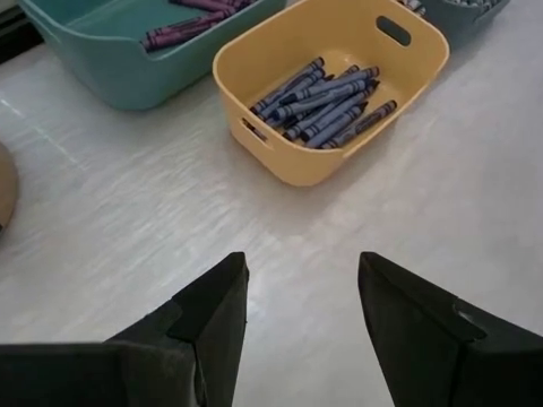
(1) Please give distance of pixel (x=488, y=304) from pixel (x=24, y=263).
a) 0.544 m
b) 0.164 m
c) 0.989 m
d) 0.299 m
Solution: d
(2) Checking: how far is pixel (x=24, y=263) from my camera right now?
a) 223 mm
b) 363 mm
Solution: a
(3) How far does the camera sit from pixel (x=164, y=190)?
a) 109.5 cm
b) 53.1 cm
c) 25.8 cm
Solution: c
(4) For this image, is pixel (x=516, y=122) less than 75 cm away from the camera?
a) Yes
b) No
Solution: a
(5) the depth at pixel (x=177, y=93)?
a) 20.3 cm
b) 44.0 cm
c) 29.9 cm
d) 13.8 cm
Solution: c
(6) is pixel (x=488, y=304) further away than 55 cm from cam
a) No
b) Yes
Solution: a
